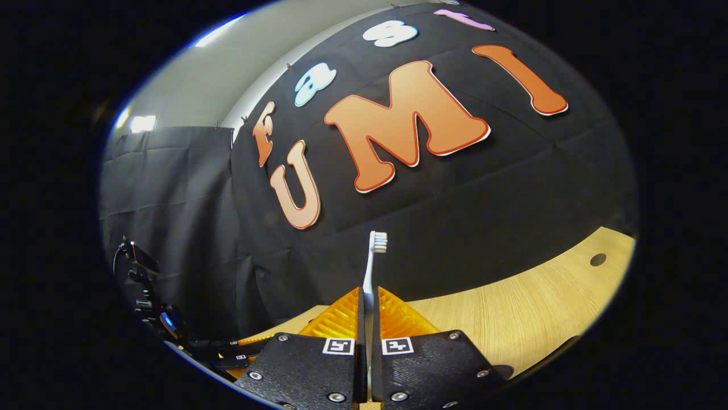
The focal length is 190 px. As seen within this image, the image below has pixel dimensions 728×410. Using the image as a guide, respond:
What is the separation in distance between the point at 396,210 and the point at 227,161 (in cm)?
104.1

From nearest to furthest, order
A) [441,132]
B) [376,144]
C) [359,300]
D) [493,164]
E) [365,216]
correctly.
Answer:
[359,300] < [493,164] < [441,132] < [376,144] < [365,216]

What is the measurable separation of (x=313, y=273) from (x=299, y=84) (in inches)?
33.71

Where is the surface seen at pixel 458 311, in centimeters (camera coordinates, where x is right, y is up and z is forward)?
(20.7, -26.2, 32.0)

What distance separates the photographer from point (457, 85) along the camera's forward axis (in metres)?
0.275

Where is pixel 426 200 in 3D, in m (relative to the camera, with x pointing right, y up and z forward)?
(0.128, 0.024, 0.383)

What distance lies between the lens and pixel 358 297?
123 mm

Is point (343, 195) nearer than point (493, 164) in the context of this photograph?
No

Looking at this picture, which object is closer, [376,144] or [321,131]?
[376,144]

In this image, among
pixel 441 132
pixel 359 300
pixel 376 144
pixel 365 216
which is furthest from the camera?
pixel 365 216

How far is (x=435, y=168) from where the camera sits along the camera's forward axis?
14.00 inches

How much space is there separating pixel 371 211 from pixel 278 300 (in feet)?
2.463

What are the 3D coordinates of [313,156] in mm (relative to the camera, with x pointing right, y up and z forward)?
(-166, 190, 530)

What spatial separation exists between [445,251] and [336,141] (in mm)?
425

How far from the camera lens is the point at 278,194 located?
68.3 centimetres

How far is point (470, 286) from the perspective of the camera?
369 mm

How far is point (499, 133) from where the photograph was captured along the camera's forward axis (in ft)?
0.869

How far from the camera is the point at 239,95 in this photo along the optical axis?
106.8cm

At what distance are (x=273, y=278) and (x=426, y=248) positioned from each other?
72.7 cm

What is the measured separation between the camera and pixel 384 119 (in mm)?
379

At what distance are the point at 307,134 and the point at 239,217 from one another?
66.6 centimetres

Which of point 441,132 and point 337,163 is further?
point 337,163

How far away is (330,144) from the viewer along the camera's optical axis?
1.590 feet
